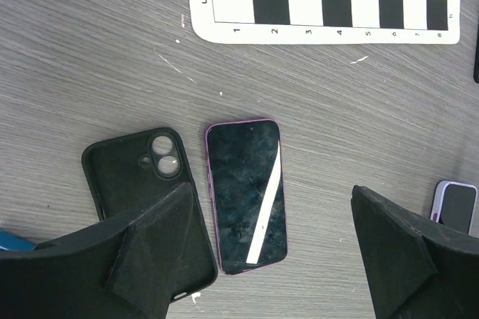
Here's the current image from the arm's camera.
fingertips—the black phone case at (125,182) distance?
About 15.2 centimeters from the black phone case at (125,182).
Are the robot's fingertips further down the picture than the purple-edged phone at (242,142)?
Yes.
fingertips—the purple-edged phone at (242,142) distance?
About 13.5 centimeters from the purple-edged phone at (242,142).
